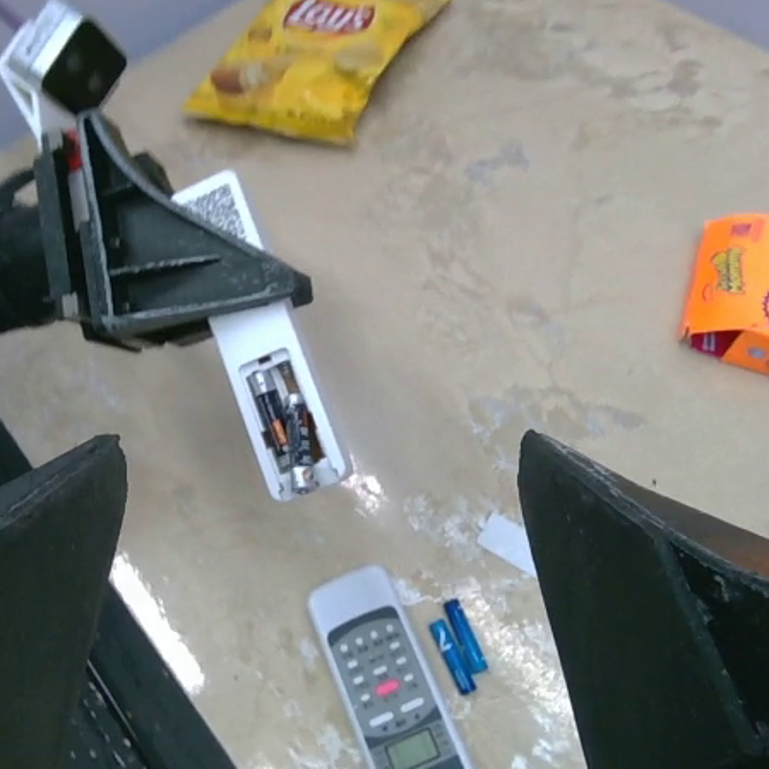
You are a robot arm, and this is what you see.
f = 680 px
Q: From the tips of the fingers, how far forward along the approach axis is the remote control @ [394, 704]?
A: 1.4 cm
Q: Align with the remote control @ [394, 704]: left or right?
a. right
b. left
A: a
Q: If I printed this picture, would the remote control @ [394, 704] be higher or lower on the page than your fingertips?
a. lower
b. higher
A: a
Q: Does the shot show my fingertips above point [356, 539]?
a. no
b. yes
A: b
